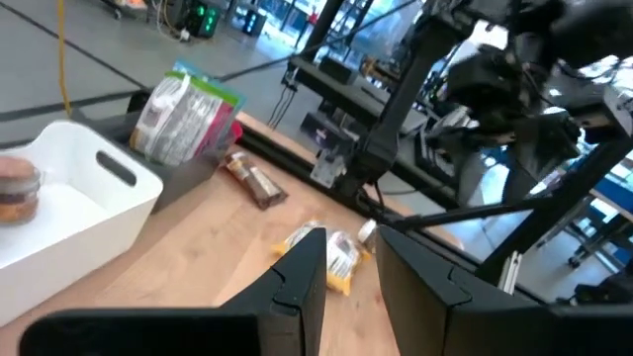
To reach the white plastic bin at (82, 230), which way would the snack bag at (346, 255) need to slide across the image, right or left?
A. right B. left
B

Should the white plastic bin at (82, 230) go down or up in the frame in order to reach the spice jar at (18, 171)?
A. up B. down
A

Given that the snack bag at (346, 255) won't move, must the spice jar go left or right to reach it?
A. left B. right
B

To reach where the spice jar sits, must the snack bag at (346, 255) move closer to the camera or farther from the camera?
A. farther B. closer
B

Is the white plastic bin at (82, 230) farther from or closer to the camera than the snack bag at (346, 255)? State which.
A. farther B. closer
B

Image-space vertical direction needed to move the spice jar onto the snack bag at (346, 255): up or down?
A. up B. down
B

